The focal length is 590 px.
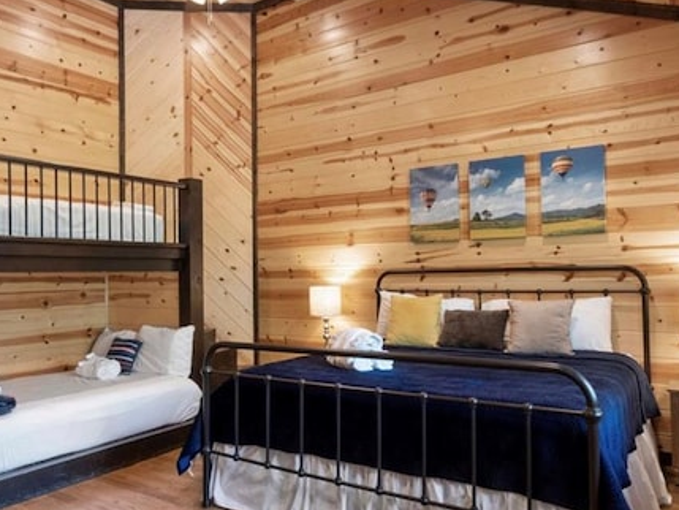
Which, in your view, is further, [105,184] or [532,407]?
[105,184]

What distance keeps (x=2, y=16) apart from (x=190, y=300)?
8.60ft

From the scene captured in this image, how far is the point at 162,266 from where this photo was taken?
4.23 m

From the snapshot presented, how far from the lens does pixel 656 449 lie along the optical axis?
343 cm

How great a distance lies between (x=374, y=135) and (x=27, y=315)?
311cm

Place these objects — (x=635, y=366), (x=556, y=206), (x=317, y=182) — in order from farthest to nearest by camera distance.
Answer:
(x=317, y=182) > (x=556, y=206) > (x=635, y=366)

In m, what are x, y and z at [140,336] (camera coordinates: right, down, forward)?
(-1.54, 0.63, 4.42)

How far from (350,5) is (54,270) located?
3.14 metres

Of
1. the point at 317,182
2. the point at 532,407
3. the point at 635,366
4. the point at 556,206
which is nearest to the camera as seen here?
the point at 532,407

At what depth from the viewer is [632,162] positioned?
3786 millimetres

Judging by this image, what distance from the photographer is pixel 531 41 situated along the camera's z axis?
13.5ft

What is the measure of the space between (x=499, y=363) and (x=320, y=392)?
876 mm

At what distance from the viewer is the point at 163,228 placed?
4.33 meters

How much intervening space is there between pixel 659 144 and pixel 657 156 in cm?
7

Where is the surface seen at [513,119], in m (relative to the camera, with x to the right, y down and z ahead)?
(1.19, -0.93, 4.16)

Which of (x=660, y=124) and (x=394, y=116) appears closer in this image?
(x=660, y=124)

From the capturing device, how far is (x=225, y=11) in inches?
209

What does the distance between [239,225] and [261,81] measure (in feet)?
4.32

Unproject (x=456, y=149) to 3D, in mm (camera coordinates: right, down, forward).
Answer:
(842, -765, 4370)

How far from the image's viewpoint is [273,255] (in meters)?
5.18

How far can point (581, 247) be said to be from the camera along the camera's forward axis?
3931mm

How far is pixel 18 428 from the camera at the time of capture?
9.98 ft

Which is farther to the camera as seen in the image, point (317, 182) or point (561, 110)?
point (317, 182)
